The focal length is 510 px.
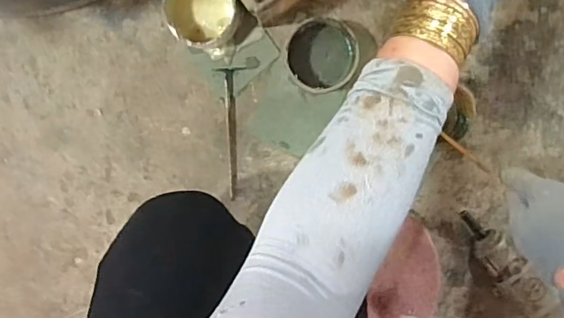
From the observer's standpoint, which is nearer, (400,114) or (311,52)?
(400,114)

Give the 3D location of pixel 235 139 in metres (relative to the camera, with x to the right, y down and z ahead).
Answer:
(-0.059, -0.025, 0.633)

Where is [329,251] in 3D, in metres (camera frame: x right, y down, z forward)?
(0.028, 0.055, 0.302)

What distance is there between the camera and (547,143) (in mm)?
616

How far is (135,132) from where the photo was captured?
0.646 m

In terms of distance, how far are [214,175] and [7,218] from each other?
27.9 cm

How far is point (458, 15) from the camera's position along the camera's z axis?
33.1 cm

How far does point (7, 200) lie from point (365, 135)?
53.8cm

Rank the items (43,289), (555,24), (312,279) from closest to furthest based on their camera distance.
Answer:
(312,279) < (555,24) < (43,289)

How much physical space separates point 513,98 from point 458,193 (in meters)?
0.131

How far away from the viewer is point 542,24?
0.600 metres

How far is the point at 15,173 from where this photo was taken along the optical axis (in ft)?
2.148

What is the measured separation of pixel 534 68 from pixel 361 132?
0.394 m

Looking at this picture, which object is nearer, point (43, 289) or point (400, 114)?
point (400, 114)

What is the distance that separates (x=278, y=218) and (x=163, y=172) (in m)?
0.364

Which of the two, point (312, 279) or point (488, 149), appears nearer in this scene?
point (312, 279)

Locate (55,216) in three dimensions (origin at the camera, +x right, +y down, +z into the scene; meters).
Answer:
(-0.292, 0.074, 0.656)

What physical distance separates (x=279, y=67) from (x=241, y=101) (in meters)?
0.062

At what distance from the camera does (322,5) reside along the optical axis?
608 mm

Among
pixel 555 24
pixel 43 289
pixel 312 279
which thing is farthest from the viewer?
pixel 43 289

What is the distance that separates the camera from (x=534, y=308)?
0.596 m

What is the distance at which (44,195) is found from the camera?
655 mm

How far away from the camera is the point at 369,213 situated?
308mm
